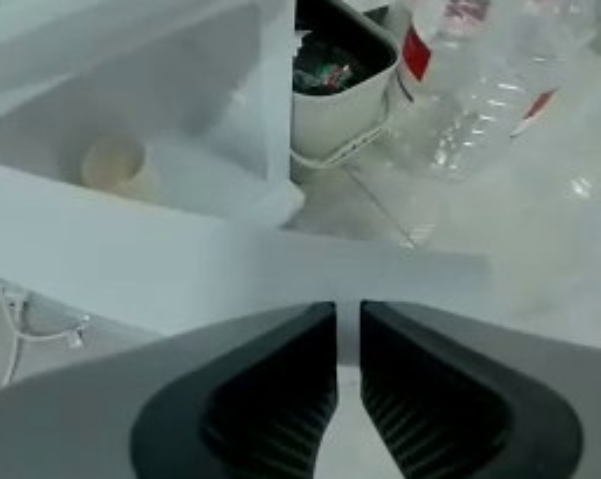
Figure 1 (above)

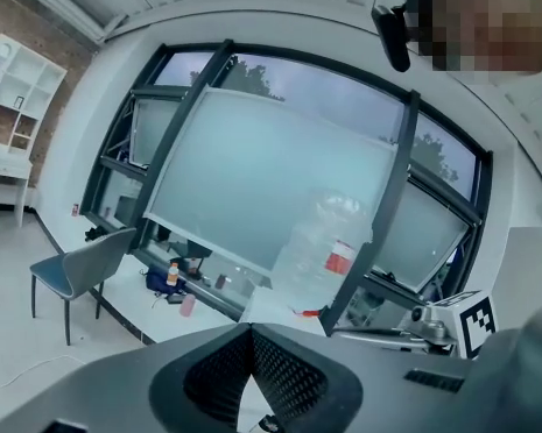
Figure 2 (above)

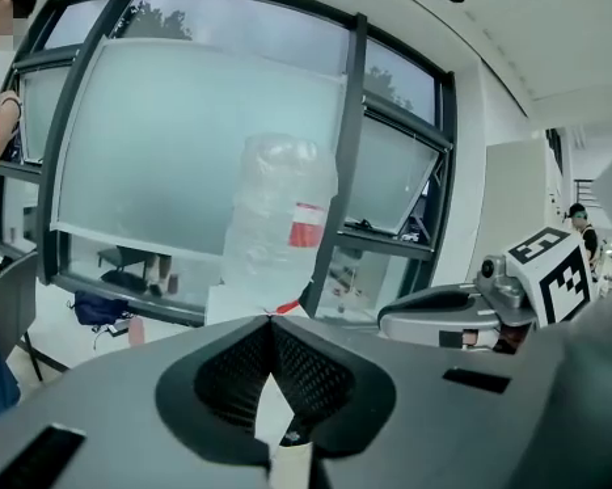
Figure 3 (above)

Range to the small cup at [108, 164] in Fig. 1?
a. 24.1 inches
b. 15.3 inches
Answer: b.
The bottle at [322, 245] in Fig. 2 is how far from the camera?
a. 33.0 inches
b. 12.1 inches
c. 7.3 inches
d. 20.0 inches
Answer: d.
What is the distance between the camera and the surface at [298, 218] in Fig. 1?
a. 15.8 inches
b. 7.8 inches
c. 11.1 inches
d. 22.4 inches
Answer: d.
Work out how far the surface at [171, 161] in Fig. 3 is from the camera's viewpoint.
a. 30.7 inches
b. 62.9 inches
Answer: a.
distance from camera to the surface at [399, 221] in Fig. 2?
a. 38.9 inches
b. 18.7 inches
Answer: a.
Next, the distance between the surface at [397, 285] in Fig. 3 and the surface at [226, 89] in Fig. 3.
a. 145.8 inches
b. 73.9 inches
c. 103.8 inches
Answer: b.
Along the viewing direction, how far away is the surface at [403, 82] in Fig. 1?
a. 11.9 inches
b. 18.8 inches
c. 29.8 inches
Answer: b.
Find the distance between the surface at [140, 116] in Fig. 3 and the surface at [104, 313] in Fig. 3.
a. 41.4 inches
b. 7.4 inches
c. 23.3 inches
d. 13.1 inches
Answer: a.
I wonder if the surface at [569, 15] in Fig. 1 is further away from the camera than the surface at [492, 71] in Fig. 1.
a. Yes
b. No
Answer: b.
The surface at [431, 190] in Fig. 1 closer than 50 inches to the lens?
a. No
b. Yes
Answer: b.
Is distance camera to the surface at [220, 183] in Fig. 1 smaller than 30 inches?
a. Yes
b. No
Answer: a.
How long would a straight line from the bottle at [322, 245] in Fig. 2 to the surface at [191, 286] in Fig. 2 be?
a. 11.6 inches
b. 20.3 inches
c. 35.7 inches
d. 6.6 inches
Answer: c.
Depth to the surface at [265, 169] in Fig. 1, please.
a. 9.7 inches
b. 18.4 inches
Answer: b.
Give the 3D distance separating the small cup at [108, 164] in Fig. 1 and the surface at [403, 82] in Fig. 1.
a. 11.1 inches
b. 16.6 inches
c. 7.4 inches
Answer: b.
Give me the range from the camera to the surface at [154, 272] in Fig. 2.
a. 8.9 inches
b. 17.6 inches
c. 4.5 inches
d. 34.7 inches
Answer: d.
